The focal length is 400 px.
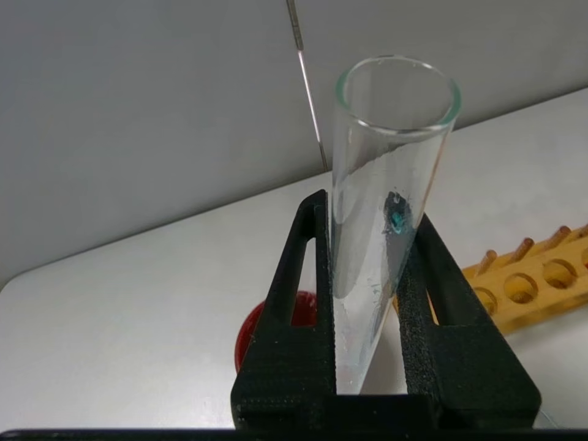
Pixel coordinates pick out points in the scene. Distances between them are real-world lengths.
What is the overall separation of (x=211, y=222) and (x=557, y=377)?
35.4 centimetres

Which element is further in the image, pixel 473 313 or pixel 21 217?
pixel 21 217

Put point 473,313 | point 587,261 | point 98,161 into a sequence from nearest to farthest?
point 473,313
point 587,261
point 98,161

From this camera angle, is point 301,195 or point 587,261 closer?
point 587,261

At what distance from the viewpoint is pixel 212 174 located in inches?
16.02

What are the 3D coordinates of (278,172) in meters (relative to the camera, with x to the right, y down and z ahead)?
(-0.016, -0.052, 0.431)

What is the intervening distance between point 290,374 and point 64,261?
46.3 cm

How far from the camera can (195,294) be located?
1.324 feet

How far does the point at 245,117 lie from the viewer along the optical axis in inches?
14.06

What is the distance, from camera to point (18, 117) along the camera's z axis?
0.302 meters

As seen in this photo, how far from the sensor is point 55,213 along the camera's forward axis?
0.397 meters

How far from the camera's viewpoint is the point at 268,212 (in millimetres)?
431

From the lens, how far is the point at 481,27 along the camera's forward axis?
33.0 centimetres

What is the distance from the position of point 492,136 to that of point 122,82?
1.200 feet

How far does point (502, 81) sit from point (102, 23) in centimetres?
36.6

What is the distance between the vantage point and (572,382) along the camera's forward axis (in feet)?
0.975

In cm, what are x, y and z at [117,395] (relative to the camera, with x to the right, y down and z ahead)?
(-16.0, 16.0, 37.1)

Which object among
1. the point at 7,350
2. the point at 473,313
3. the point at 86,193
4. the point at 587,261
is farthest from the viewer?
the point at 7,350

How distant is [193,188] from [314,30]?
20.1 centimetres

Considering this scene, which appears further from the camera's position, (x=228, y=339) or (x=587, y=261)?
(x=228, y=339)

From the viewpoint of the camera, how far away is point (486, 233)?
1.210 ft

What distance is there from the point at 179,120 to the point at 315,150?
14.2cm

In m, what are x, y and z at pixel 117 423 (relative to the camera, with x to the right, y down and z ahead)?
(-0.154, 0.179, 0.360)
